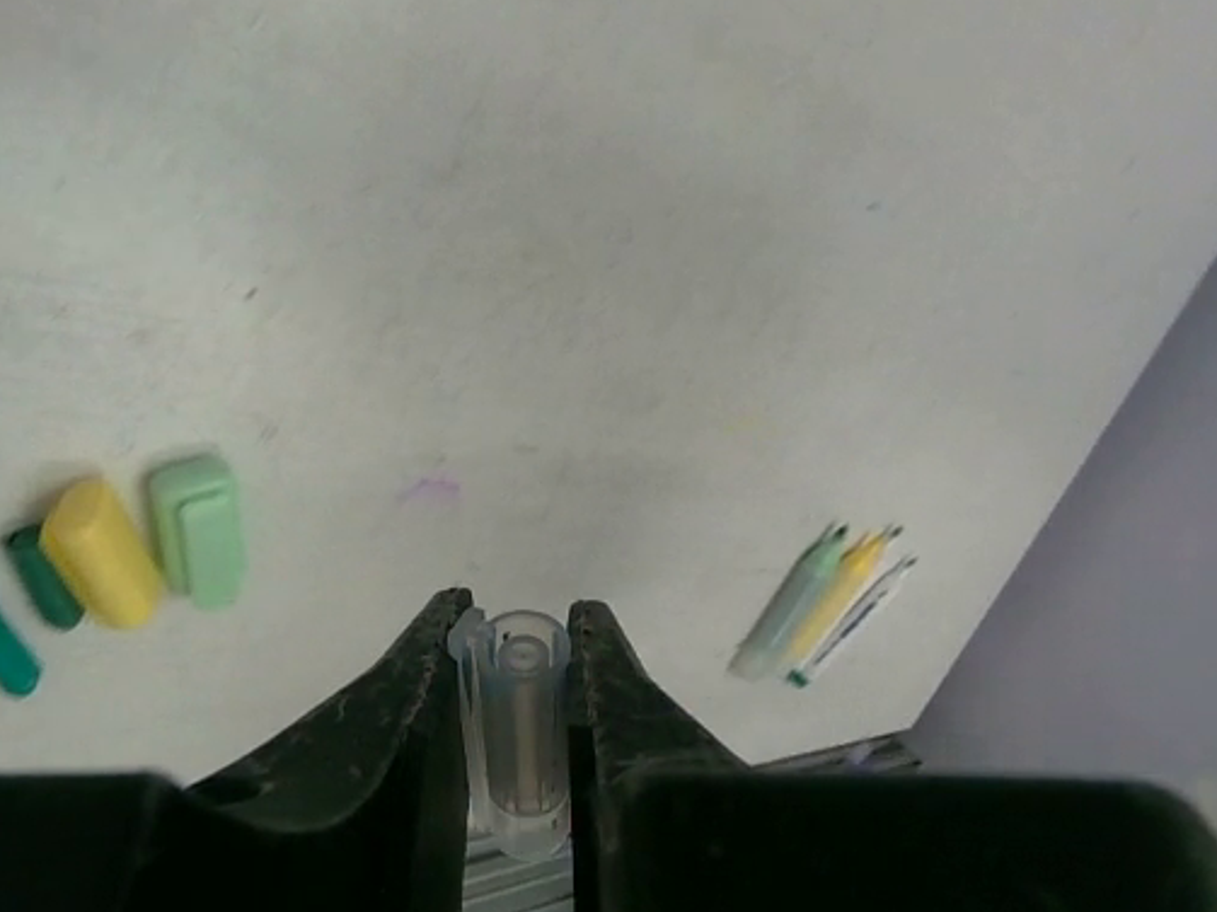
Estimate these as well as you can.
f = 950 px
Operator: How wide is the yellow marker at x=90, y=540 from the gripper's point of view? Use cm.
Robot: 2.2 centimeters
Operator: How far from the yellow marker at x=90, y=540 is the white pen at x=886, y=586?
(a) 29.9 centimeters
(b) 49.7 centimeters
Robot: b
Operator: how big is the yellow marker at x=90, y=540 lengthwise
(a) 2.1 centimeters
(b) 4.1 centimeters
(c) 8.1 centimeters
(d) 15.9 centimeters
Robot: b
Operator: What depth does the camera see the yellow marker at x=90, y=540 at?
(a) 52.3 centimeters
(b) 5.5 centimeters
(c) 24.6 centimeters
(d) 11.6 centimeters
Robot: c
